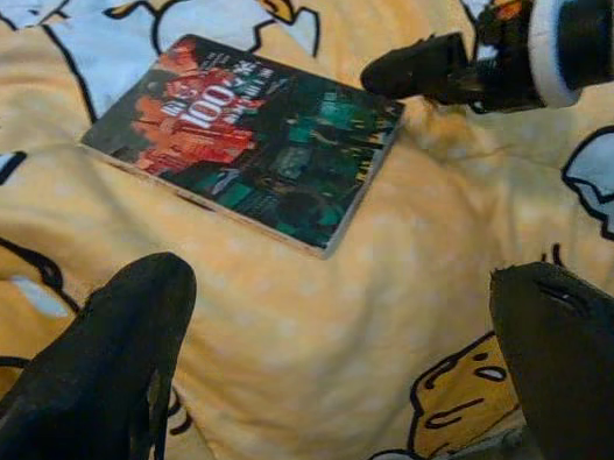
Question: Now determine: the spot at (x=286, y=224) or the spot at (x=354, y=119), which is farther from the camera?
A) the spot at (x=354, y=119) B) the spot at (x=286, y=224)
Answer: A) the spot at (x=354, y=119)

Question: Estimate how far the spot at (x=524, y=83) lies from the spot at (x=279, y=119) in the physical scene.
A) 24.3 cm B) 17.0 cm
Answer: B) 17.0 cm

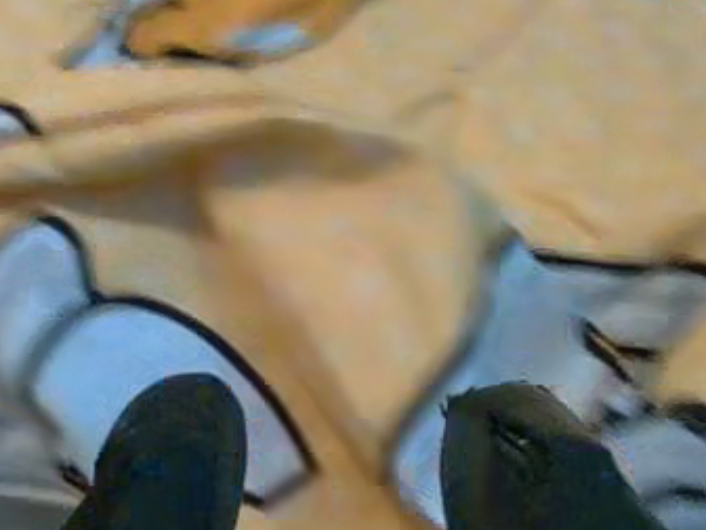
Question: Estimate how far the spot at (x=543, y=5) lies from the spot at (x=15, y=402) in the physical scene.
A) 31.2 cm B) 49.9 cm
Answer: A) 31.2 cm

